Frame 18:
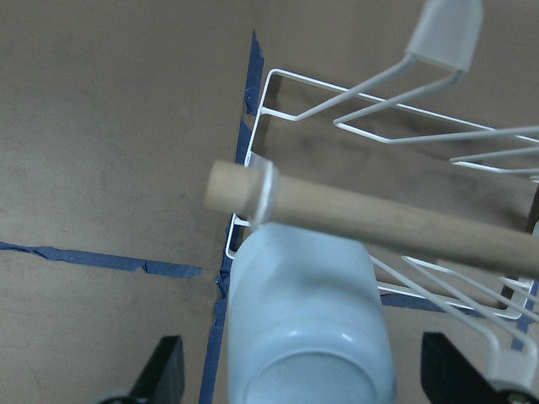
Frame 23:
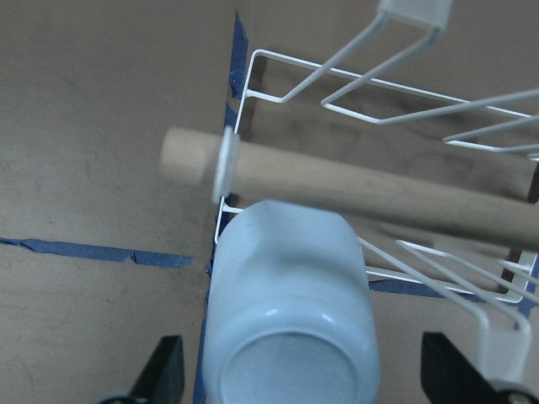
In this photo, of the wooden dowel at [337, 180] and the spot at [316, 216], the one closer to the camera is the wooden dowel at [337, 180].
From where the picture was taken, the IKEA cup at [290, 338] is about 11.7 cm away.
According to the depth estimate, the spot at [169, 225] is 27.3 cm from the camera.
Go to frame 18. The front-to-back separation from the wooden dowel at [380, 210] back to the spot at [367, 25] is 16.0 cm.
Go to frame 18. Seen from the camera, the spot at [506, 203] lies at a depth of 28.9 cm.
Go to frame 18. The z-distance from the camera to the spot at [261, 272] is 16.2 cm.
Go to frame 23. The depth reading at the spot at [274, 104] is 26.2 cm.
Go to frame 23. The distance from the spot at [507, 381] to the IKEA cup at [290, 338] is 7.7 cm.
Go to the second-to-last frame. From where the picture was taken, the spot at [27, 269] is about 27.6 cm away.
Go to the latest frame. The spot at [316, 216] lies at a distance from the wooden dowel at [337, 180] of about 6.9 cm.
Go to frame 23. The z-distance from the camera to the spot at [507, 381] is 13.0 cm.
